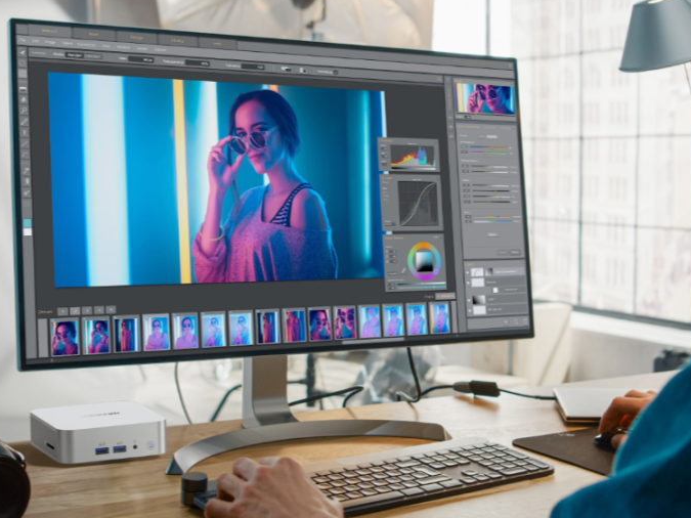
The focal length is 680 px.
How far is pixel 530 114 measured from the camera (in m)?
4.28

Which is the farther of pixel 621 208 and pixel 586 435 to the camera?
pixel 621 208

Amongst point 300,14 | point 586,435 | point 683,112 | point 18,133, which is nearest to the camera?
point 18,133

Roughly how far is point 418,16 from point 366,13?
0.20 meters

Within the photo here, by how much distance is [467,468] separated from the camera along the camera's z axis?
83cm

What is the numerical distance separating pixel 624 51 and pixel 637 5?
11 cm

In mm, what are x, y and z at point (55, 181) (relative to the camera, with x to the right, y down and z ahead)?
(-358, -96, 845)

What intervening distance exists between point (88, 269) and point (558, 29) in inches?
155

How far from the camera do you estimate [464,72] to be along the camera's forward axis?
3.47 feet

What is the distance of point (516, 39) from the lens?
431cm

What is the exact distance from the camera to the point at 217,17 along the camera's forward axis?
2287 millimetres

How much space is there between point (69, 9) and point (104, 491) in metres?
1.56

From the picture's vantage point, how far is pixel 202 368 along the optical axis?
2.22m

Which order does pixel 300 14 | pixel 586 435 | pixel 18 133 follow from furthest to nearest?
pixel 300 14 > pixel 586 435 > pixel 18 133

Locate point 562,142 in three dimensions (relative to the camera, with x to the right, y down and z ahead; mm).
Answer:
(1337, -716, 4169)

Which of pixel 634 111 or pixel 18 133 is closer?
pixel 18 133

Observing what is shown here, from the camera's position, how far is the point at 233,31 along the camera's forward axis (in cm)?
234

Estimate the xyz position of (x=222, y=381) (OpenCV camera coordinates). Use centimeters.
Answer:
(-40, 40, 224)

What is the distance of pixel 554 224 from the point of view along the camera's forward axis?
4.22m

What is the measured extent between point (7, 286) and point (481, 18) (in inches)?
141

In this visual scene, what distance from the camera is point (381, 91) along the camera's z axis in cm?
100

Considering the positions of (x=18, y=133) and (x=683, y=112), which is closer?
(x=18, y=133)

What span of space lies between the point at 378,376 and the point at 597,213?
194 centimetres
